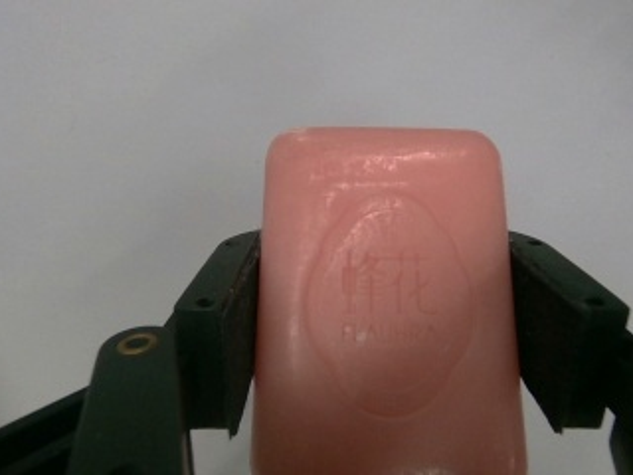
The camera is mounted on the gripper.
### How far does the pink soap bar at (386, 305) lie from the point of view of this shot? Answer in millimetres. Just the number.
79

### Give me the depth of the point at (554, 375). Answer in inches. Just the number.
2.9

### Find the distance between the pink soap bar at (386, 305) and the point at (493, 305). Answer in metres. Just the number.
0.021

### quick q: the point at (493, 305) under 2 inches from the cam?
Nope

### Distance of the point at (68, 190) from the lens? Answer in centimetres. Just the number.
17.5

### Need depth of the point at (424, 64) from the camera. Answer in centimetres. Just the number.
19.0

